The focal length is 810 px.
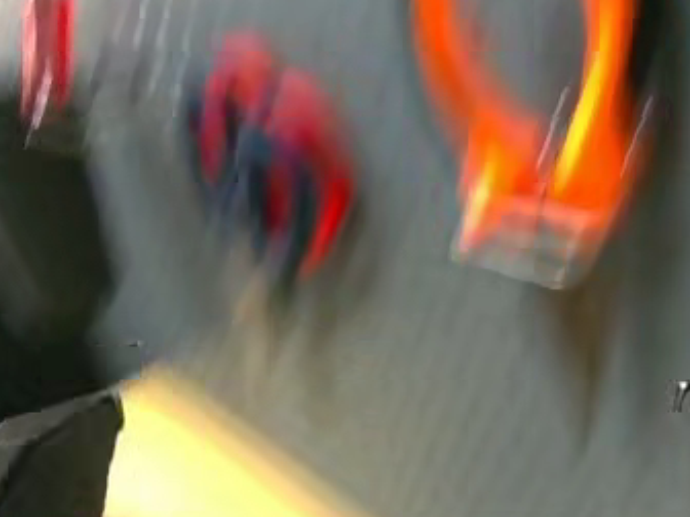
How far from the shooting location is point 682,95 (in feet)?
0.627

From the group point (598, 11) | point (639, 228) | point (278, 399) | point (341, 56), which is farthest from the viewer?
point (278, 399)

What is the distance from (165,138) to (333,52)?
0.168 meters

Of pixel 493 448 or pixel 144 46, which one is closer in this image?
pixel 493 448

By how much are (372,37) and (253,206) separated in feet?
0.297

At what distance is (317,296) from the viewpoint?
15.10 inches

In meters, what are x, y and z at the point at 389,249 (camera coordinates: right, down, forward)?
(0.017, -0.003, 0.317)

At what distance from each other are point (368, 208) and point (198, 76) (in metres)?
0.112

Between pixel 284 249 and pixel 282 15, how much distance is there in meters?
0.090

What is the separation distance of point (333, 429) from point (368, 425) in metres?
0.046

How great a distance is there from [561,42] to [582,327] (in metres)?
0.088

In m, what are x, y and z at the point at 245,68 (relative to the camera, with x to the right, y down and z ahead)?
(-0.040, -0.075, 0.333)

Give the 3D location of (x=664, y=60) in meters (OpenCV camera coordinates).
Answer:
(0.073, -0.045, 0.191)

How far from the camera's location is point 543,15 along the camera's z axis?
0.213m

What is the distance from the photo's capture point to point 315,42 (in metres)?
0.292

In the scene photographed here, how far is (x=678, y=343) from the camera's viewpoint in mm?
224

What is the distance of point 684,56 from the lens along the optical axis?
18.7 cm

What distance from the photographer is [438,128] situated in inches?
10.33

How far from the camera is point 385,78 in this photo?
27.2 cm

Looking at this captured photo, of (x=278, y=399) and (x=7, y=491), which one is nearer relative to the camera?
(x=7, y=491)

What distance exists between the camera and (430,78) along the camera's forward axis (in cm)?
25.5

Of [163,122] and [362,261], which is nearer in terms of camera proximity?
[362,261]

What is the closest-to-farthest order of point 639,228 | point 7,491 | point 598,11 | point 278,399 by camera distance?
point 7,491
point 598,11
point 639,228
point 278,399
